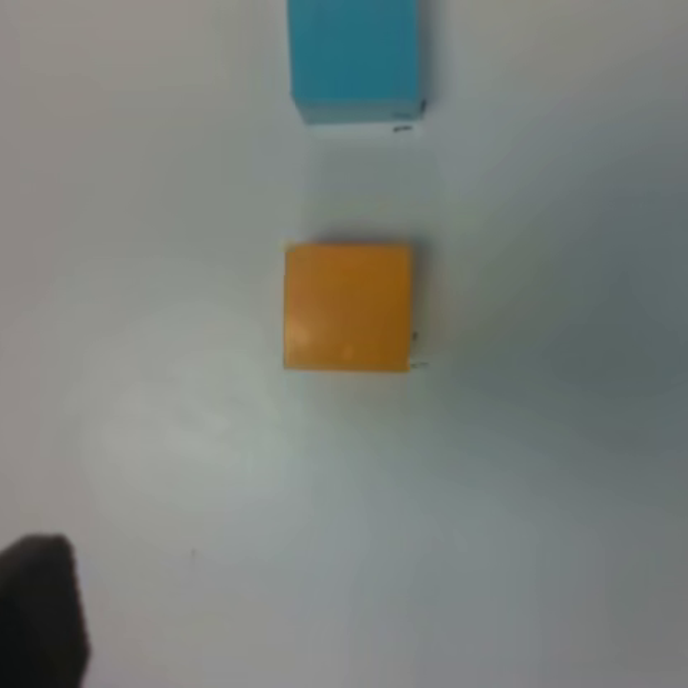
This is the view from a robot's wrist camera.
<question>Looking at the gripper camera image, is the orange cube located at (347, 304) wider than 1 inch? Format: JSON</question>
<answer>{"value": true}</answer>
<question>Assuming the orange cube located at (347, 304) stays put, should the blue cube located at (353, 58) be carried down or up in the picture to reach it? Format: JSON</question>
<answer>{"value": "down"}</answer>
